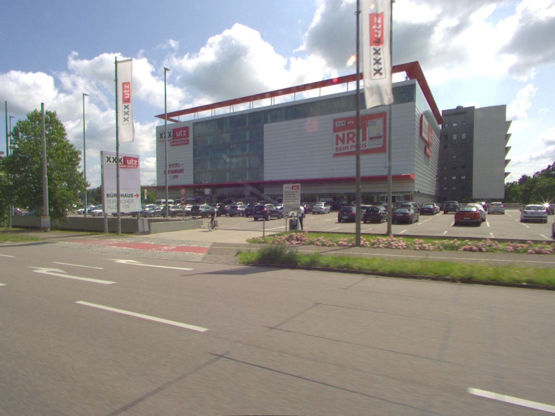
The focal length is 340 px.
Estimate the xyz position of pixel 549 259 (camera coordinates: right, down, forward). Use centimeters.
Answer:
(805, 146, 1044)

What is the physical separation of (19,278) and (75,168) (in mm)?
24287

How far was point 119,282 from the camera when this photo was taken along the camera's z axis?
8022mm

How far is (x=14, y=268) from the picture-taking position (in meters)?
10.1

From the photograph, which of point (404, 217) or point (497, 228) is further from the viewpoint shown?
point (404, 217)

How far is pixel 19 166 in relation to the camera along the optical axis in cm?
2741

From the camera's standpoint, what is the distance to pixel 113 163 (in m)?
24.0

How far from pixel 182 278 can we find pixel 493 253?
1040cm

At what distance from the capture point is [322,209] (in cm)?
4967

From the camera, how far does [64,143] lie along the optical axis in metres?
29.8

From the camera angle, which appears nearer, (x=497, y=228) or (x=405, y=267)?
(x=405, y=267)

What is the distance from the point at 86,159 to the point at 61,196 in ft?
31.4

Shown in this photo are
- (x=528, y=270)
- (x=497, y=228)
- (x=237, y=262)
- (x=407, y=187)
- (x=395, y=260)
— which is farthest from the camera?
(x=407, y=187)

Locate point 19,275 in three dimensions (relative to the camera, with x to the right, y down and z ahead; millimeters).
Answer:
(-6834, 1731, 8703)

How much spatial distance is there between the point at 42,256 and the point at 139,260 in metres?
4.34

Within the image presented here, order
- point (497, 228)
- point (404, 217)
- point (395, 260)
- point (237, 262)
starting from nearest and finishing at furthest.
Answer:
point (395, 260)
point (237, 262)
point (497, 228)
point (404, 217)

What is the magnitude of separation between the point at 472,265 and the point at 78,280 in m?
10.1

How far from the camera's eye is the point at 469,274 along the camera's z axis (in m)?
7.96

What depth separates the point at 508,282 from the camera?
24.8 ft

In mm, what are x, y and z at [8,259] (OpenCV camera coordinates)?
(-9914, 1839, 12070)

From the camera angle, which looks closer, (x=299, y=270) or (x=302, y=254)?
(x=299, y=270)

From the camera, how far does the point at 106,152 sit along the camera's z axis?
23.5 m

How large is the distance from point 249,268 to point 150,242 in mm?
10143
